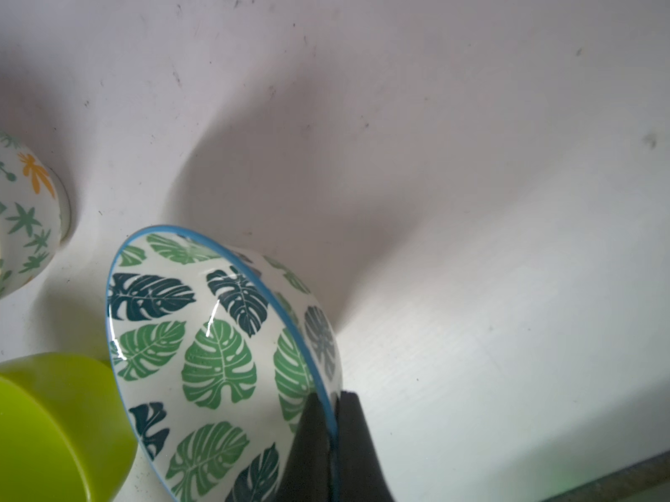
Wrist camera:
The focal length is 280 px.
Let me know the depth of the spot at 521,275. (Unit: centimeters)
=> 12.6
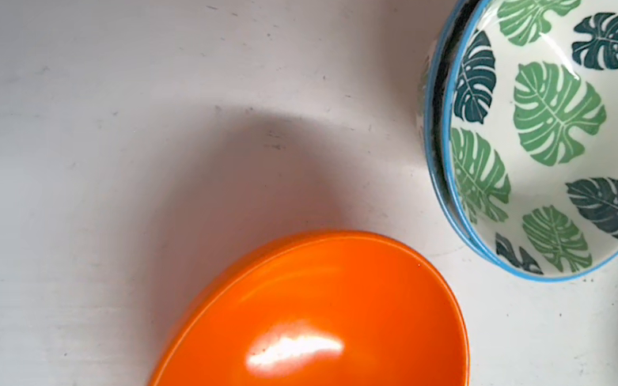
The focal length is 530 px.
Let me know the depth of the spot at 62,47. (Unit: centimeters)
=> 18.8
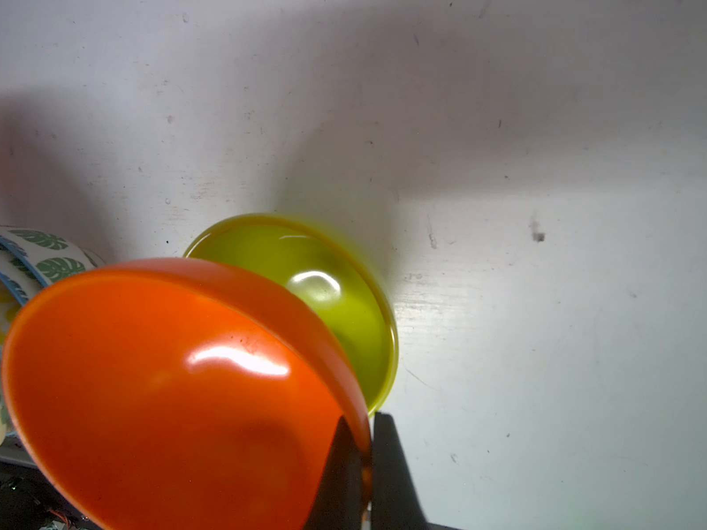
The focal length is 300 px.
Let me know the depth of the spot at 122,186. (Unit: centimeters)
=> 20.1
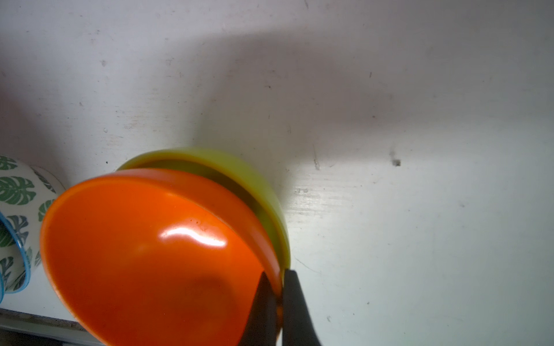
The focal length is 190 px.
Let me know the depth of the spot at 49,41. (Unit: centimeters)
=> 13.7
